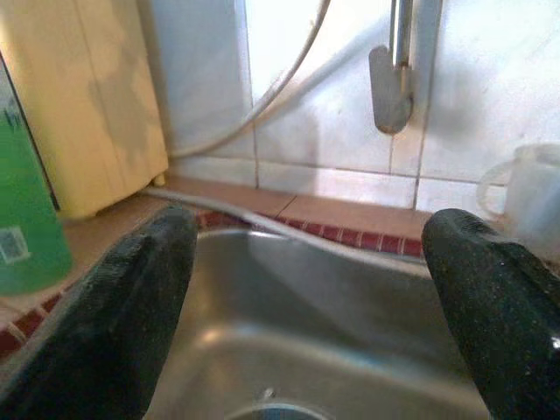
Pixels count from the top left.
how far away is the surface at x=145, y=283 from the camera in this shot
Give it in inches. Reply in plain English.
Roughly 2.7 inches.
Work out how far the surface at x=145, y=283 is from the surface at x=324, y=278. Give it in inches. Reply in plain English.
Close to 11.9 inches.
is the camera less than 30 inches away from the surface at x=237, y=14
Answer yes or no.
yes
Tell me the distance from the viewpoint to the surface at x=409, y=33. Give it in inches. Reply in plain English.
I'd estimate 12.0 inches.
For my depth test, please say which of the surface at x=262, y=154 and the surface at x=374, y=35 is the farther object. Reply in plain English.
The surface at x=262, y=154 lies farther out.
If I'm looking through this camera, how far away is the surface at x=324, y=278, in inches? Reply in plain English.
Estimated at 14.0 inches.
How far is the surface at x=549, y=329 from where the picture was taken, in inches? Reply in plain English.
2.2 inches or so.
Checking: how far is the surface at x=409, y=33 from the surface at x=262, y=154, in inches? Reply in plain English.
8.0 inches or so.
